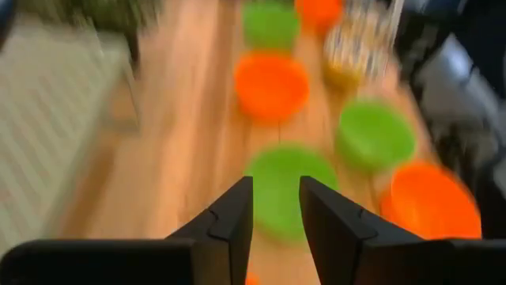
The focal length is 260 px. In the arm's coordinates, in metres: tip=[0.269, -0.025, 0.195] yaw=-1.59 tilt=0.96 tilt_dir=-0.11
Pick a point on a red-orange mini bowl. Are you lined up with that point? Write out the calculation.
Red-orange mini bowl: pixel (271, 76)
Going straight down, the gripper lands at: (240, 269)
Error right in the image ≈ 0.043 m
Error up in the image ≈ 0.305 m
Image right, in the arm's axes = (cos(yaw), sin(yaw)) = (cos(-1.59), sin(-1.59)) = (-0.019, -1.000)
Image up, in the arm's axes = (-sin(yaw), cos(yaw)) = (1.000, -0.019)
Move = error right × image right + error up × image up = 0.043 × (-0.019, -1.000) + 0.305 × (1.000, -0.019) = (0.304, -0.049) m
Target = tip + move = (0.269, -0.025) + (0.304, -0.049) = (0.573, -0.074) m
Distance to move = √(0.304² + (-0.049)²) = 0.308 m
Lined up (within 0.02 m)? 0.308 ≥ 0.02, so no
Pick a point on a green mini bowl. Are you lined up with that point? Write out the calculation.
Green mini bowl: pixel (375, 135)
Going straight down, the gripper lands at: (240, 269)
Error right in the image ≈ 0.215 m
Error up in the image ≈ 0.204 m
Image right, in the arm's axes = (cos(yaw), sin(yaw)) = (cos(-1.59), sin(-1.59)) = (-0.019, -1.000)
Image up, in the arm's axes = (-sin(yaw), cos(yaw)) = (1.000, -0.019)
Move = error right × image right + error up × image up = 0.215 × (-0.019, -1.000) + 0.204 × (1.000, -0.019) = (0.200, -0.219) m
Target = tip + move = (0.269, -0.025) + (0.200, -0.219) = (0.469, -0.244) m
Distance to move = √(0.200² + (-0.219)²) = 0.297 m
Lined up (within 0.02 m)? 0.297 ≥ 0.02, so no
